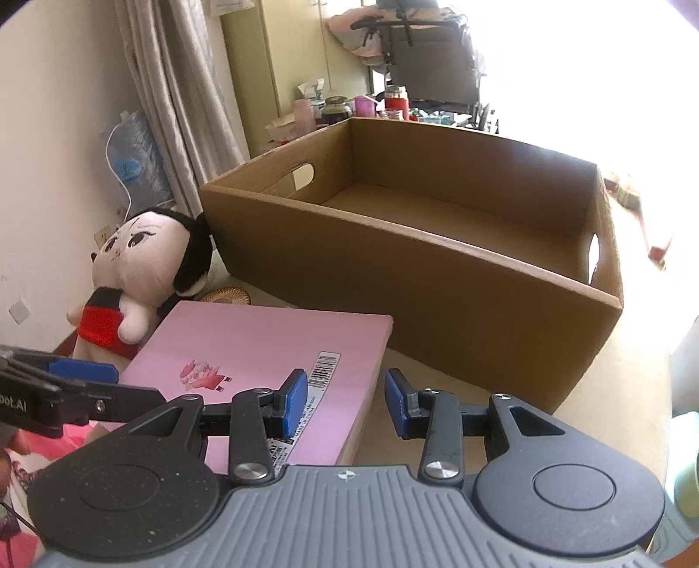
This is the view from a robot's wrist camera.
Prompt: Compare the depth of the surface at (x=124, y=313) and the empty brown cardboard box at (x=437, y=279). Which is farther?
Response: surface at (x=124, y=313)

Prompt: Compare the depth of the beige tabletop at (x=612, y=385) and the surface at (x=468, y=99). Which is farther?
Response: surface at (x=468, y=99)

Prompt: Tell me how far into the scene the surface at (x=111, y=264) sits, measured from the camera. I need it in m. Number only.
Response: 0.254

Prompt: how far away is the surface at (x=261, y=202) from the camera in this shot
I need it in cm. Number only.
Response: 23.9

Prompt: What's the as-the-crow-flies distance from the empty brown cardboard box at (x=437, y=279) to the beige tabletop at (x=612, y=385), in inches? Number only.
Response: 7.5

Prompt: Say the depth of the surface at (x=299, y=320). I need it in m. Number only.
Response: 0.174

